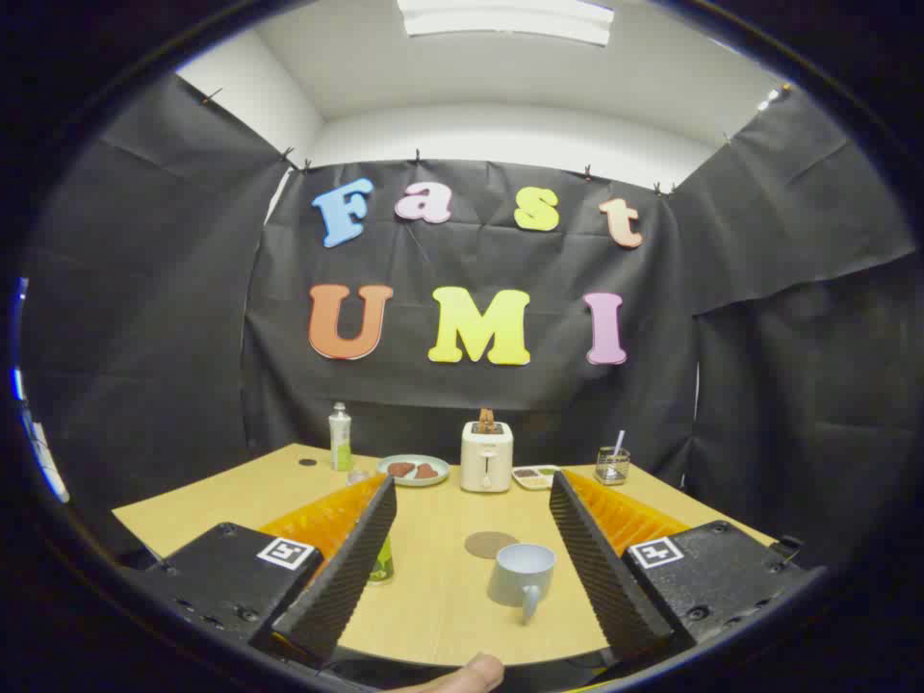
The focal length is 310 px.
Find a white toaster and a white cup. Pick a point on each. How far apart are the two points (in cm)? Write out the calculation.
White toaster: pixel (483, 446), depth: about 69.3 cm
White cup: pixel (522, 574), depth: about 25.5 cm
Difference in the image plane: about 4.9 cm
Depth difference = 69.3 - 25.5 = 43.8 cm
Straight-line distance = sqrt(difference in the image plane^2 + depth difference^2) = sqrt(4.9^2 + 43.8^2) = 44.1 cm
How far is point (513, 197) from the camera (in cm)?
113.9
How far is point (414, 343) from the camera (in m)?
1.026
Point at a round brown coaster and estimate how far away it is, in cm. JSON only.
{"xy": [483, 542], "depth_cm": 43.0}
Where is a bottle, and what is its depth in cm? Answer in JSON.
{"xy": [338, 422], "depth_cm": 75.2}
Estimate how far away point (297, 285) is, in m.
1.006
